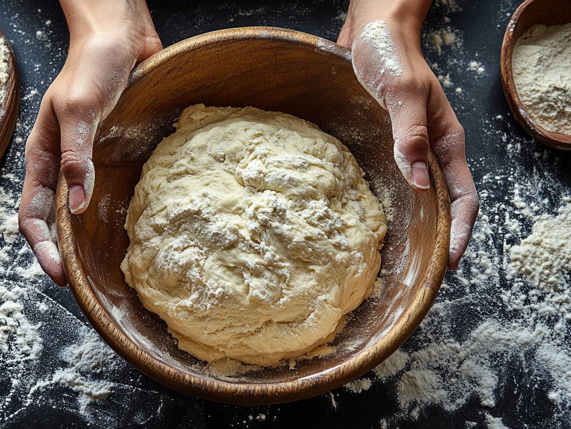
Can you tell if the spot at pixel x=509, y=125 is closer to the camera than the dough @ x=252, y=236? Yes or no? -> No.
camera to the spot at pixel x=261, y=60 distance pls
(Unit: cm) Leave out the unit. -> 52.9
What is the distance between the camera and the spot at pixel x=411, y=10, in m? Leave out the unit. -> 0.555
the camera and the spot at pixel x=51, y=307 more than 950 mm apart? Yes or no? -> No.
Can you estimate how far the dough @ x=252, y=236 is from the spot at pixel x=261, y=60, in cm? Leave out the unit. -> 12.2
